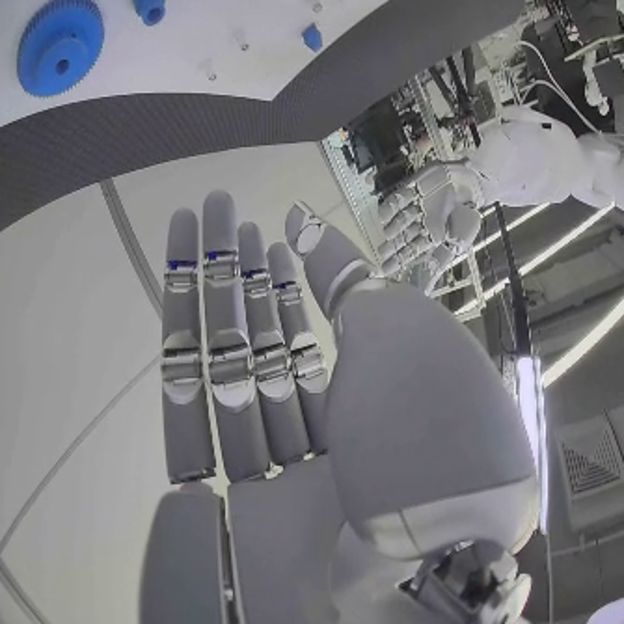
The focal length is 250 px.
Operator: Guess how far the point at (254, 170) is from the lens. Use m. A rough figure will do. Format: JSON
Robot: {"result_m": 1.20}
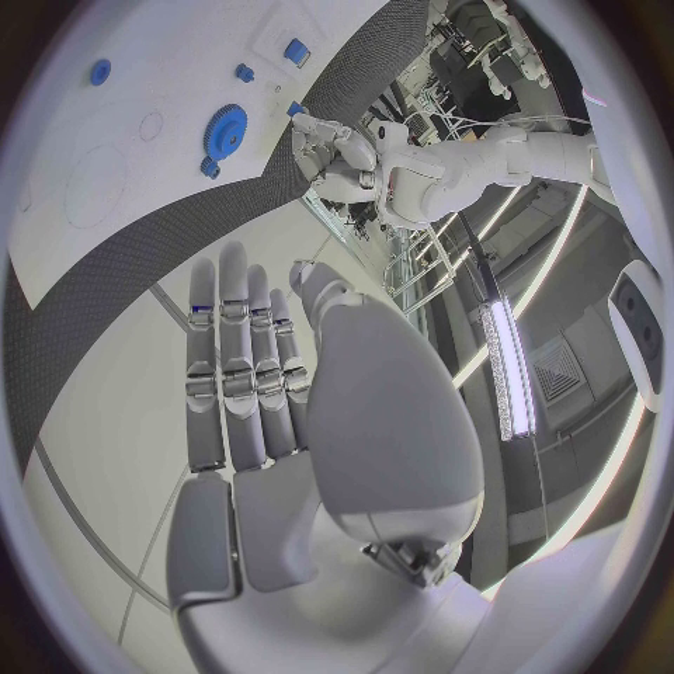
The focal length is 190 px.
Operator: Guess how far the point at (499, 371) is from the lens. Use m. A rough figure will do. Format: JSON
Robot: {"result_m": 0.45}
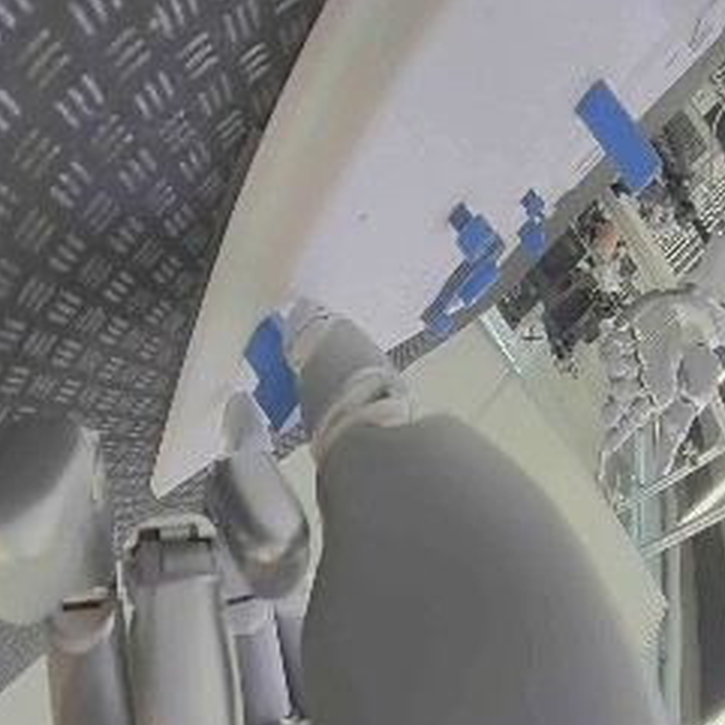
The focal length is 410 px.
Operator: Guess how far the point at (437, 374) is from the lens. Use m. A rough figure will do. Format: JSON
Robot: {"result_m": 1.41}
